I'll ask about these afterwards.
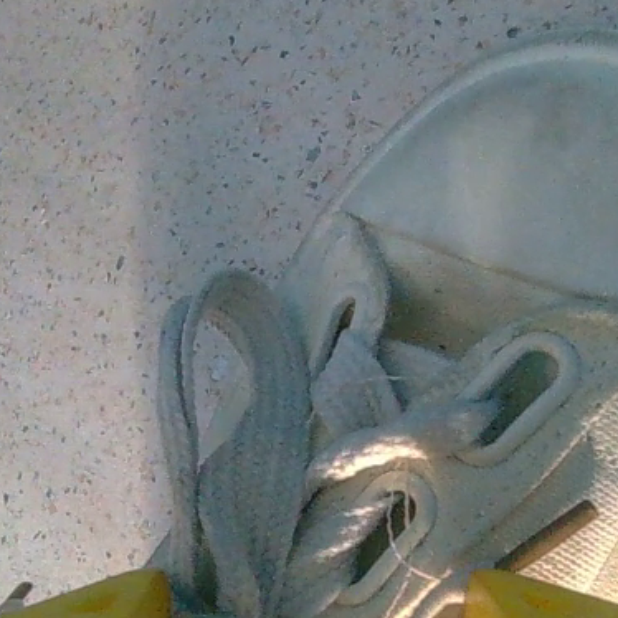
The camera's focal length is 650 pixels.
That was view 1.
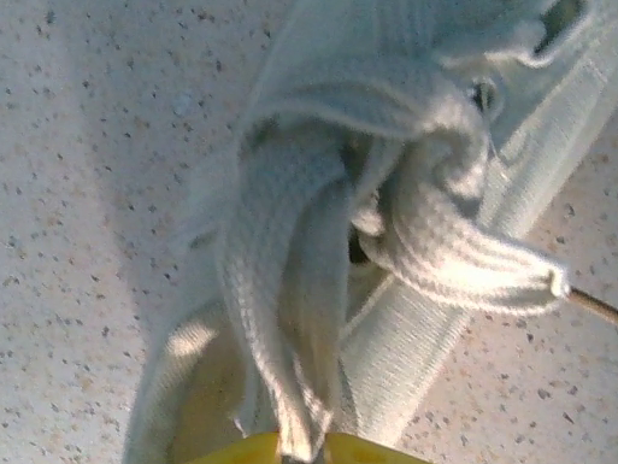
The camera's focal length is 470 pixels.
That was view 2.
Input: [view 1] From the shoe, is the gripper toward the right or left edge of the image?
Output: left
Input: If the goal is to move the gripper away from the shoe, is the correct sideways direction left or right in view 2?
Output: left
